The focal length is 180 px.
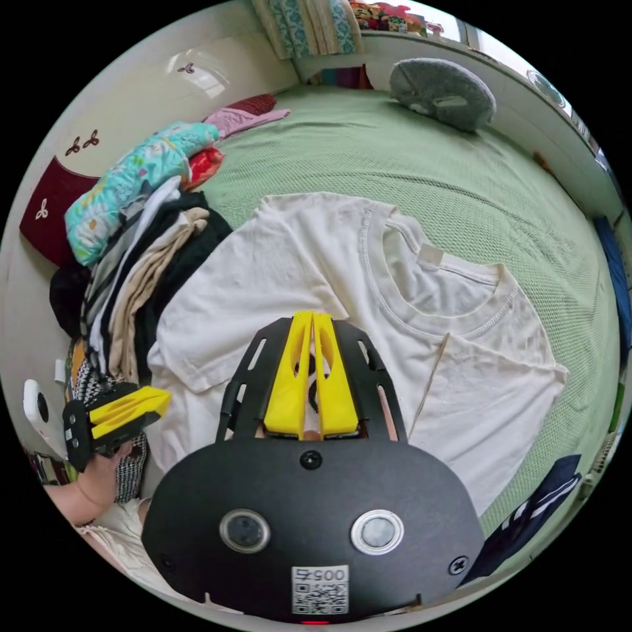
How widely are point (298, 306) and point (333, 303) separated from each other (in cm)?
3.9

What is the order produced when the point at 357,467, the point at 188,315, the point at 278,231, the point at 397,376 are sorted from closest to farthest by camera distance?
the point at 357,467, the point at 397,376, the point at 188,315, the point at 278,231

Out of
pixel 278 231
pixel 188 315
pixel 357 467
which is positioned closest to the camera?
pixel 357 467

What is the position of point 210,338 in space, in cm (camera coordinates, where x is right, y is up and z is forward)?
(-12.3, -2.2, 18.7)

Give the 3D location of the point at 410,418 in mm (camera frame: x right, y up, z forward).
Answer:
(92, -99, 154)

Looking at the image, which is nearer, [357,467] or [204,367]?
[357,467]

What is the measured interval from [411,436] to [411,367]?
72mm

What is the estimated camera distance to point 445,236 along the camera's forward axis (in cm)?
19.6

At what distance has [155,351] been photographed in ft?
0.62

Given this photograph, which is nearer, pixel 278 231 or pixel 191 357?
pixel 191 357

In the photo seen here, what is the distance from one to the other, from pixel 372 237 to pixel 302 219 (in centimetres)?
10.3

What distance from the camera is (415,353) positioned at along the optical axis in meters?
0.17

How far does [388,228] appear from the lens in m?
0.21

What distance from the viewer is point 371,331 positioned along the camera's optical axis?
0.18 meters

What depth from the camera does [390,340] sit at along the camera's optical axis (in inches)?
7.00

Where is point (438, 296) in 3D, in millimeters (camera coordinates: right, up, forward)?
(135, 25, 179)

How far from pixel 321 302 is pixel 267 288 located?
6.9 cm

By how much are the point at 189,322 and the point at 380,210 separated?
0.29 metres

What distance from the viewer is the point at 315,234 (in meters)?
0.23

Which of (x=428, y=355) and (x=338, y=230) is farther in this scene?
(x=338, y=230)

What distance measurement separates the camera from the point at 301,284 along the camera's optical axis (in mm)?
209

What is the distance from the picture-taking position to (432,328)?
17.3 centimetres

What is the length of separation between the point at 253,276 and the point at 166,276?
14.1cm
